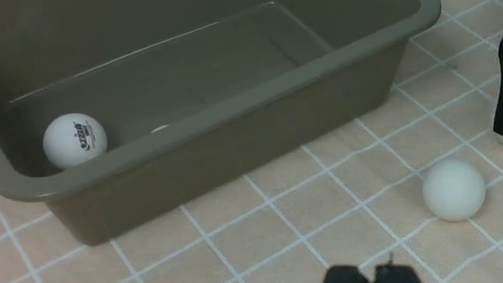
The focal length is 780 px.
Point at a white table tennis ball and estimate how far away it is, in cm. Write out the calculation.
Pixel: (451, 181)
Opposite edges: (423, 189), (485, 189)
Apparent size = 485 - 423 = 62 px
Actual size ≈ 4.0 cm
Distance from the camera = focal length × actual size / apparent size = 780 × 4.0 / 62 = 50.3 cm
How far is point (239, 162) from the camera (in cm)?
51.9
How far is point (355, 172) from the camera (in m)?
0.548
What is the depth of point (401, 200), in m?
0.530
